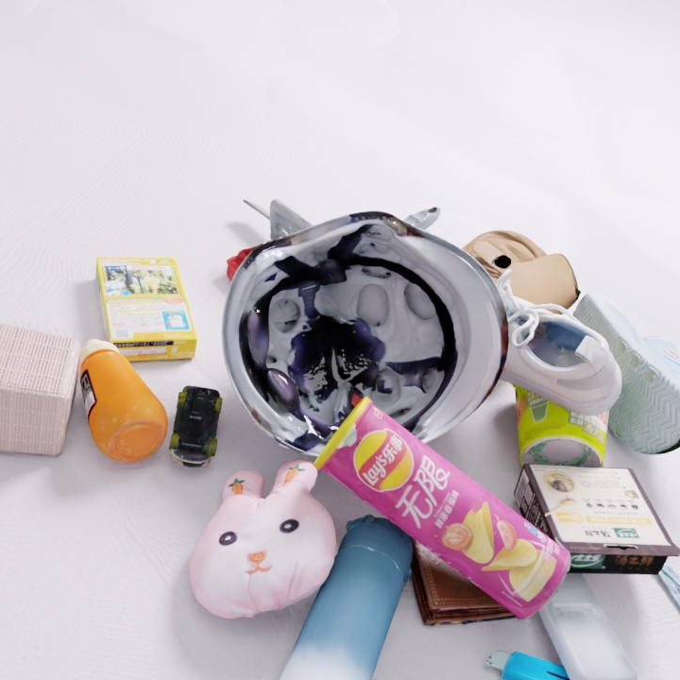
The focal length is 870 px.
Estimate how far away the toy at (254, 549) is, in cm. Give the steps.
Edge pixels: (252, 470), (252, 617)
Actual size ≈ 12.1 cm
Size in pixels = 617 - 470 = 147 px
Depth = focal length · actual size / size in pixels = 870 · 12.1 / 147 = 71.6 cm
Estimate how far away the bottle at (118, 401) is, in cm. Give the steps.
Edge pixels: (80, 352), (157, 450)
Actual size ≈ 11.5 cm
Size in pixels = √((157 - 80)² + (450 - 352)²) = 125 px
Depth = focal length · actual size / size in pixels = 870 · 11.5 / 125 = 80.0 cm
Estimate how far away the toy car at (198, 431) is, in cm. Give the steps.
Edge pixels: (203, 387), (189, 467)
Actual size ≈ 7.4 cm
Size in pixels = √((203 - 189)² + (467 - 387)²) = 81 px
Depth = focal length · actual size / size in pixels = 870 · 7.4 / 81 = 79.5 cm
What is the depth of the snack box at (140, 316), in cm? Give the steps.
Edge pixels: (146, 258), (146, 361)
Actual size ≈ 10.9 cm
Size in pixels = 361 - 258 = 103 px
Depth = focal length · actual size / size in pixels = 870 · 10.9 / 103 = 92.1 cm
